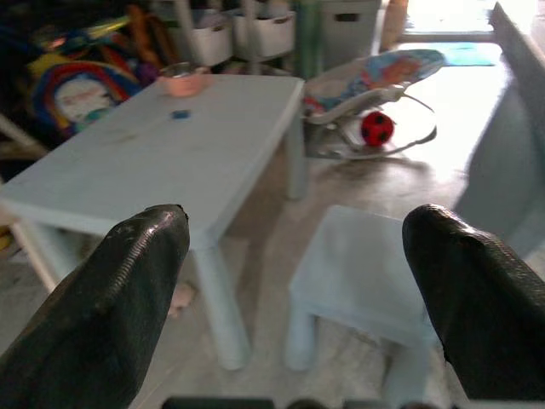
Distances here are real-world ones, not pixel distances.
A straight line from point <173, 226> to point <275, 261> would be ninety-five centimetres long.
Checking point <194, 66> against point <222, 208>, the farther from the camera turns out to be point <194, 66>.
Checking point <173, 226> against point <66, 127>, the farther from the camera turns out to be point <66, 127>.
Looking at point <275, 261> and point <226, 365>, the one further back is point <275, 261>.
